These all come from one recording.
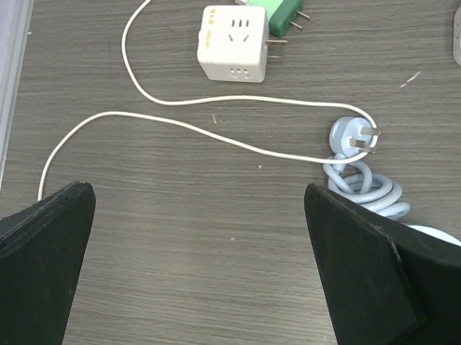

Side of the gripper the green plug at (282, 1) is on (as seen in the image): right
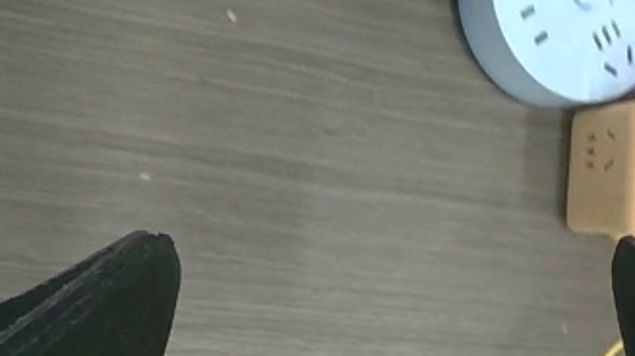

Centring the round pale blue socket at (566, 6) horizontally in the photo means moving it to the left.
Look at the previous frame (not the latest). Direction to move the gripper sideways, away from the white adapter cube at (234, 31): left.
